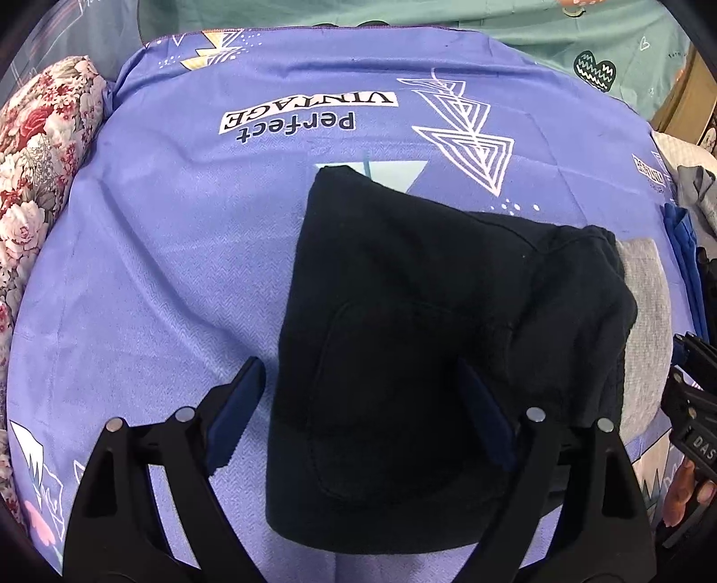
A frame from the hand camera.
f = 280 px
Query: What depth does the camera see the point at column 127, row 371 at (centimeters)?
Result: 13.7 centimeters
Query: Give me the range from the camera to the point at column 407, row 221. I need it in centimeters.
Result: 12.7 centimeters
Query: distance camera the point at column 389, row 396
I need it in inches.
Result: 4.1 inches
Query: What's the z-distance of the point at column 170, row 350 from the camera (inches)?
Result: 5.7 inches
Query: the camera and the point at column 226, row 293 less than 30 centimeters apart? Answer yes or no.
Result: Yes
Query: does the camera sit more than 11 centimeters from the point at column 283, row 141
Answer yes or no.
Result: Yes
